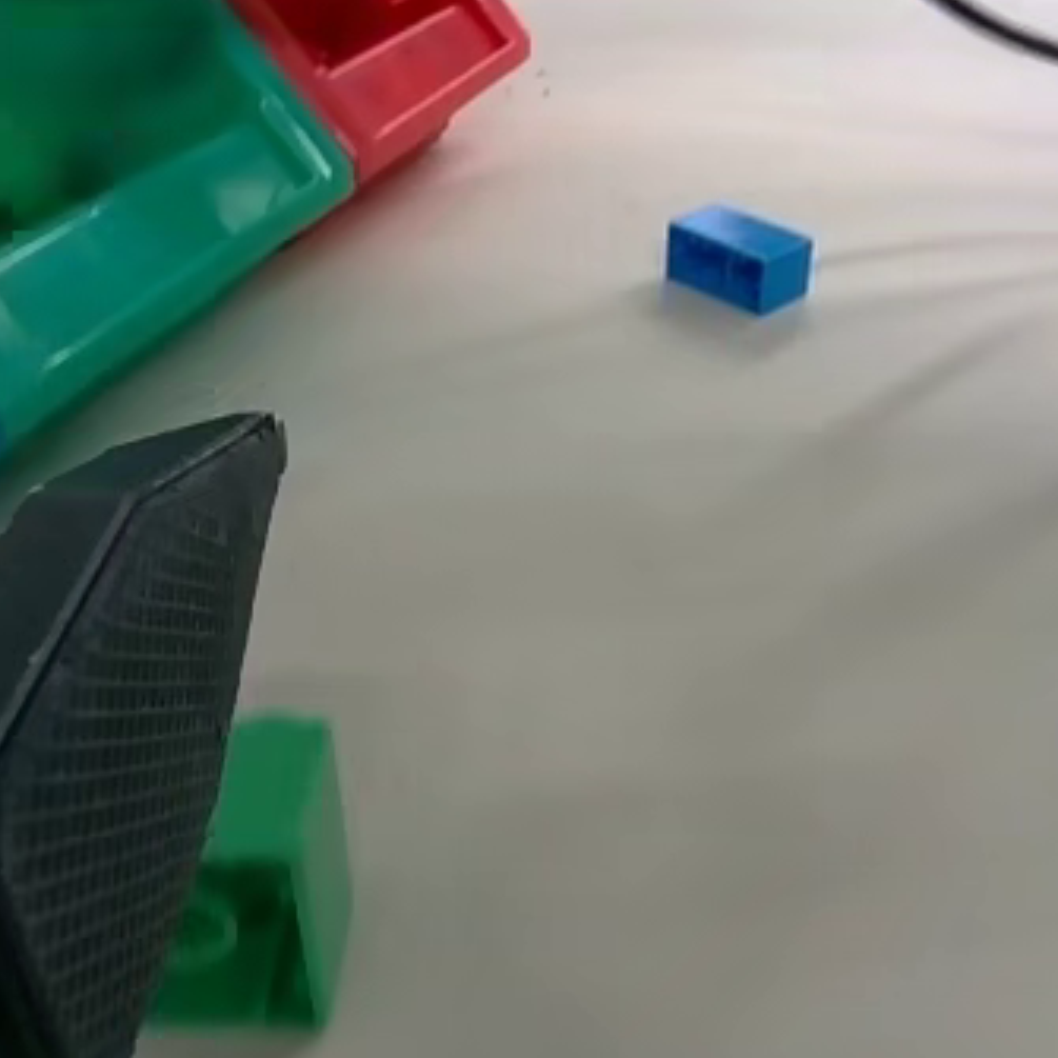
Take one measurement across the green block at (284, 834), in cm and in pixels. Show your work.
Real size ≈ 3.8 cm
Endpoints: (236, 1029), (313, 723)
Size in pixels = √((313 − 236)² + (1029 − 723)²) = 316 px
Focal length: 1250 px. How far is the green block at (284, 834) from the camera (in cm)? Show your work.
Distance = focal length × real size / size in pixels = 1250 × 3.8 / 316 = 15.0 cm
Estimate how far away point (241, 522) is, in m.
0.093
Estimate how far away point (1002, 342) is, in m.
0.298
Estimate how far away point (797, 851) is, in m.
0.168
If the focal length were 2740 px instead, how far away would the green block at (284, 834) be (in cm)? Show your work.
Distance = focal length × real size / size in pixels = 2740 × 3.8 / 316 = 32.9 cm
